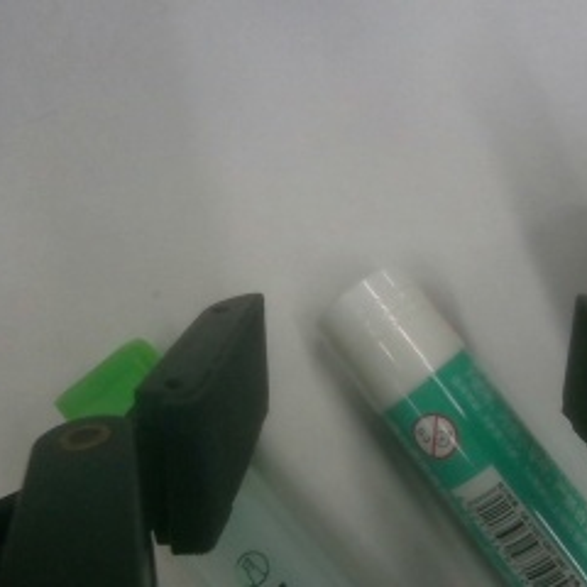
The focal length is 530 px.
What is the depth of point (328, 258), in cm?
14.5
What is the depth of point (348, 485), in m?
0.132
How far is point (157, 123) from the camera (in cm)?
15.0
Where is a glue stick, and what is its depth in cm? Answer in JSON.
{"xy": [461, 434], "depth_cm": 11.2}
